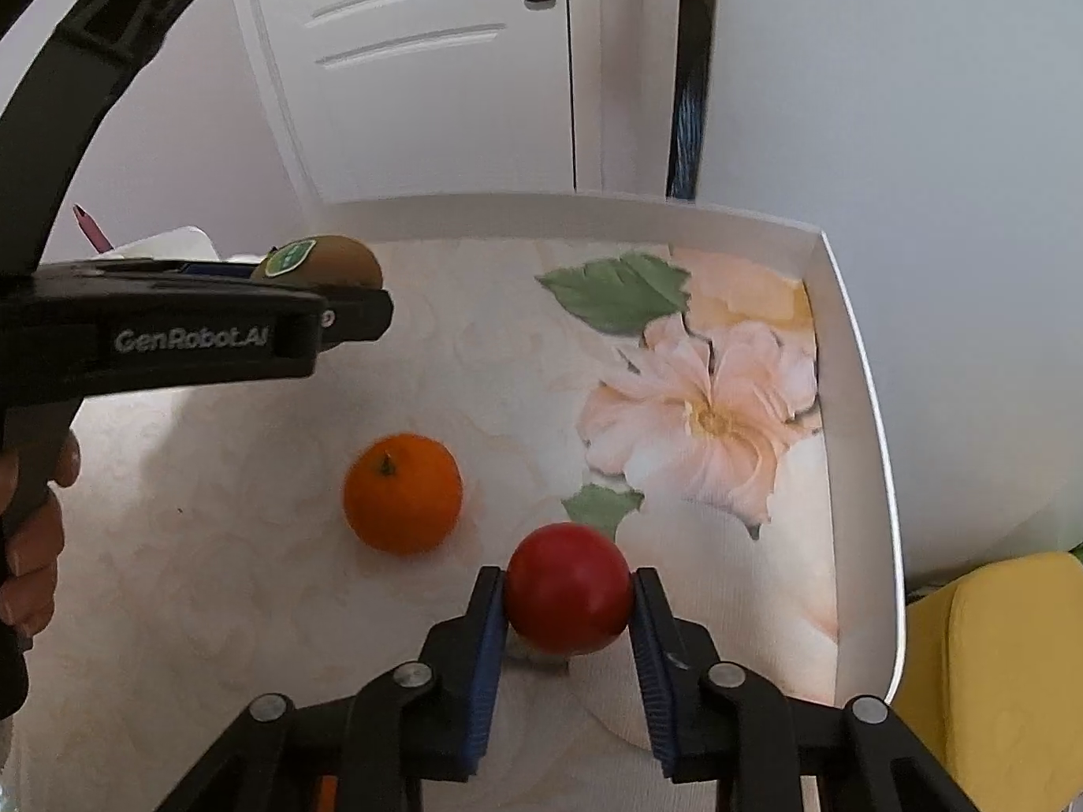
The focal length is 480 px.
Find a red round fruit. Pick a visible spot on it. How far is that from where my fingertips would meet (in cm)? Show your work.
Where the fingertips would meet: at (567, 595), depth ≈ 12.9 cm
Red round fruit: at (569, 588), depth ≈ 10.3 cm
Ahead = object depth − fingertip depth = 10.3 − 12.9 = -2.6 cm
Right of the fingertips ≈ 0.0 cm
Down from the fingertips ≈ -0.9 cm
Distance = √(ahead² + right² + down²) = √((-2.6)² + 0.0² + (-0.9)²) = 2.8 cm
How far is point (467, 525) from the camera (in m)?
0.156
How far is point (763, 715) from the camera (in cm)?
6.3
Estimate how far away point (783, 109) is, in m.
0.190
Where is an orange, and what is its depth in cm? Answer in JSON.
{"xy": [403, 493], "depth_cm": 13.3}
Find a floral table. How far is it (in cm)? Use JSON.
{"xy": [705, 413], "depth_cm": 17.3}
